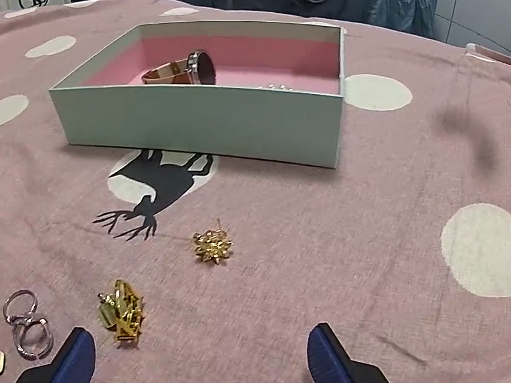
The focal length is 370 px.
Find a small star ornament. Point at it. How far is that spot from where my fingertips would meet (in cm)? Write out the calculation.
Where the fingertips would meet: pixel (206, 335), depth: about 12.9 cm
Small star ornament: pixel (211, 243), depth: about 17.3 cm
Ahead = object depth - fingertip depth = 17.3 - 12.9 = 4.4 cm
Right of the fingertips: about 0.3 cm
Down from the fingertips: about -3.1 cm
Distance = sqrt(ahead^2 + right^2 + down^2) = sqrt(4.4^2 + 0.3^2 + (-3.1)^2) = 5.4 cm
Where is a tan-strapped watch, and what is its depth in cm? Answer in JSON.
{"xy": [195, 70], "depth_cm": 26.9}
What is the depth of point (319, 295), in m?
0.150
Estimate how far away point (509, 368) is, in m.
0.106
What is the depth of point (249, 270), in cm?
16.4
